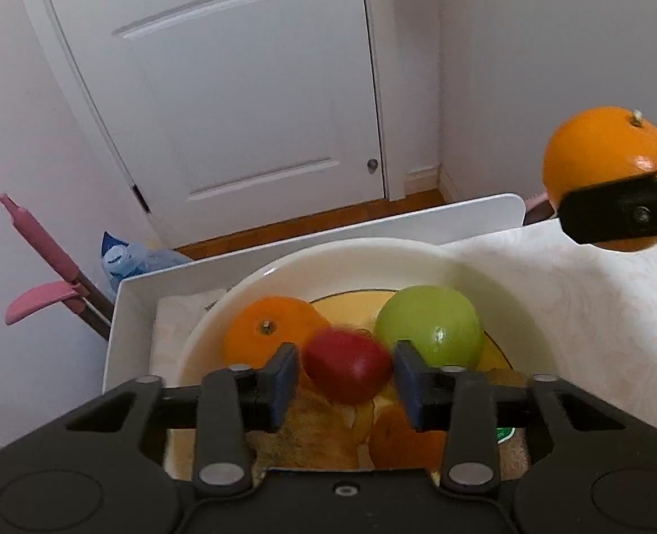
**Question:** How far off is the blurred red fruit @ 348,364 from whoever took this picture? Report lengths in centimeters.
**Answer:** 13.8

**Question:** Does the green apple @ 429,330 appear deeper in the image than the cream bowl @ 497,289?
**Answer:** No.

**Question:** what is distance of the floral tablecloth @ 636,346 to the camera
Report lengths in centimeters.
**Answer:** 20.4

**Question:** Which is nearer to the camera, would you say: the spot at pixel 451,449 or the small orange @ 271,327?
**Answer:** spot at pixel 451,449

**Question:** Is it the spot at pixel 366,102 or the spot at pixel 486,21 that's closer to the camera?
**Answer:** spot at pixel 486,21

